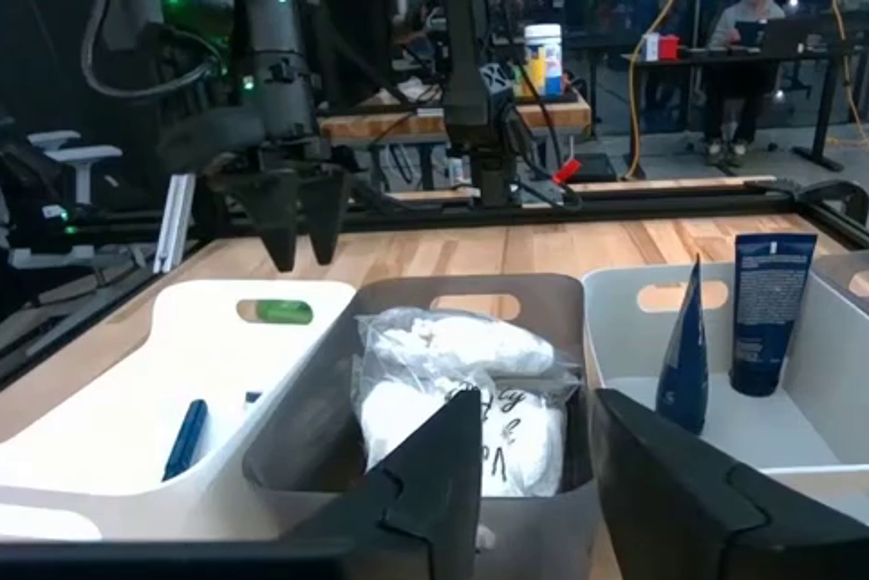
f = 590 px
Quick check: width of the dark blue tube @ x=774, y=255?
(A) 0.037 metres
(B) 0.017 metres
(A)
The dark blue tube @ x=774, y=255 — real length?
(A) 0.023 metres
(B) 0.048 metres
(C) 0.099 metres
(C)
